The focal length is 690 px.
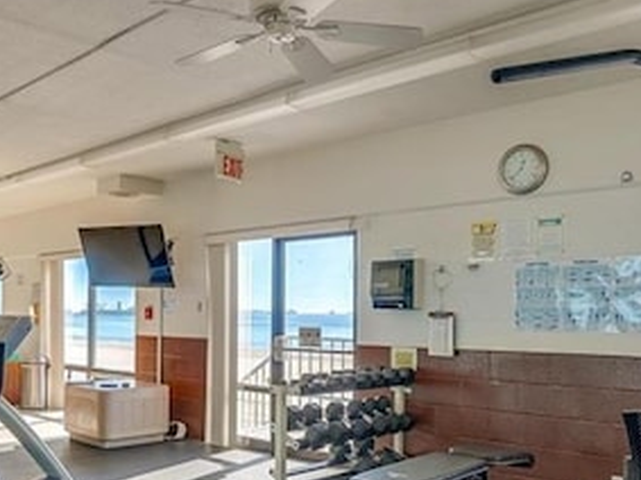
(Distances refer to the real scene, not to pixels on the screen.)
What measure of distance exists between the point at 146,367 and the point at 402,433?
11.3ft

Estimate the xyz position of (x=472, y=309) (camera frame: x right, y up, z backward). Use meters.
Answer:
(1.09, -0.52, -5.11)

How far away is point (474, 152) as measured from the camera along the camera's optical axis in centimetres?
519

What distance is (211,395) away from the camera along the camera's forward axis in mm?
6804

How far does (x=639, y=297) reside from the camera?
175 inches

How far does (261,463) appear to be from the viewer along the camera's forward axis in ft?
19.5

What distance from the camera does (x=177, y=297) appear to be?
720 centimetres

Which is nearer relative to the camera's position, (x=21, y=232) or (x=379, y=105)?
(x=379, y=105)

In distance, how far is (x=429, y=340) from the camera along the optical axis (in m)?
5.28

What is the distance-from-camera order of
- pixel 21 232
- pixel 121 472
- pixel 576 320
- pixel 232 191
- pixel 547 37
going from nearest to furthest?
1. pixel 547 37
2. pixel 576 320
3. pixel 121 472
4. pixel 232 191
5. pixel 21 232

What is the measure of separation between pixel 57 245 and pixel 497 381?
6026 mm

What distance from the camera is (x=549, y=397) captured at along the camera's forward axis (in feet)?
15.3

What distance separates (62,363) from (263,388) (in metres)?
5.34

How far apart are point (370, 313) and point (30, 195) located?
15.1 ft

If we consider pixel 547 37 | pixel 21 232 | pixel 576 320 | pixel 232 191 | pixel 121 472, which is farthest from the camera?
pixel 21 232

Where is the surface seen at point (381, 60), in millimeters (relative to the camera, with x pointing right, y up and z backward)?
(330, 1008, -4158)

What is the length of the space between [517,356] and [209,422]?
10.9ft

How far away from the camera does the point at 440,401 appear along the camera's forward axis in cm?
517

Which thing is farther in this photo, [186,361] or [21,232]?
[21,232]

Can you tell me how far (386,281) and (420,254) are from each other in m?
0.33

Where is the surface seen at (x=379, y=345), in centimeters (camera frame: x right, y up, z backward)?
(47, -87, -561)

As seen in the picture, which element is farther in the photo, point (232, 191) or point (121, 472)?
point (232, 191)

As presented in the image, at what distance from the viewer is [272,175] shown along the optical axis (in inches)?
253
